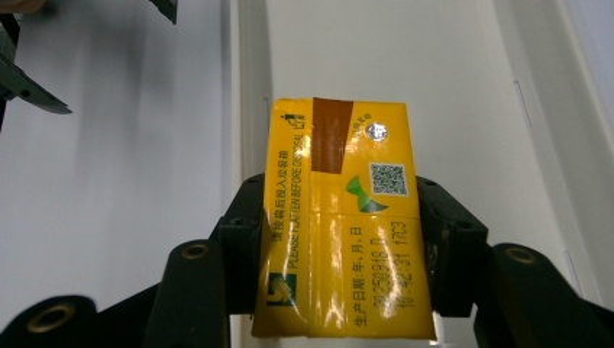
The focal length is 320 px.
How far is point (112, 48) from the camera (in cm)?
23.3
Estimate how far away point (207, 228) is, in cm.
19.3
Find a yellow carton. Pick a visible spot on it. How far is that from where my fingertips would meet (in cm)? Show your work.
Where the fingertips would meet: at (331, 192), depth ~ 11.2 cm
Yellow carton: at (343, 286), depth ~ 6.7 cm
Forward = object depth - fingertip depth = 6.7 - 11.2 = -4.5 cm
Right of the fingertips ~ -0.1 cm
Down from the fingertips ~ 1.7 cm
Total distance = sqrt(forward**2 + right**2 + down**2) = sqrt((-4.5)**2 + (-0.1)**2 + 1.7**2) = 4.8 cm
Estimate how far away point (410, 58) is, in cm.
22.4
